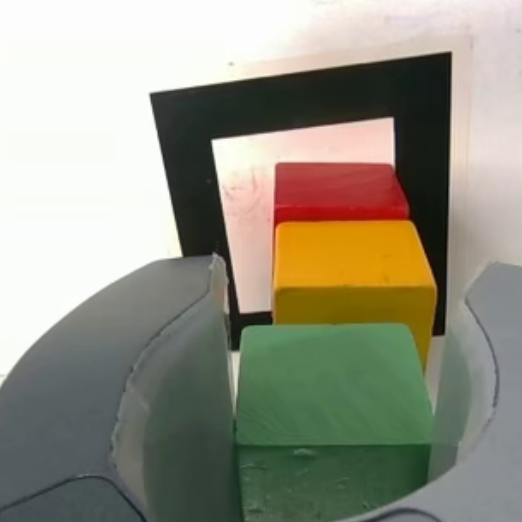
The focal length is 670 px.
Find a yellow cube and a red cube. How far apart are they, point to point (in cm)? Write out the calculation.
Yellow cube: at (341, 271), depth ≈ 17.5 cm
Red cube: at (312, 190), depth ≈ 21.0 cm
Offset across the image ≈ 2.8 cm
Depth offset = 21.0 - 17.5 = 3.5 cm
Total distance = √(offset across the image² + depth offset²) = √(2.8² + 3.5²) = 4.5 cm
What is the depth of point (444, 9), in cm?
20.0
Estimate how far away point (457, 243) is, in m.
0.240
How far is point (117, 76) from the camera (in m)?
0.219
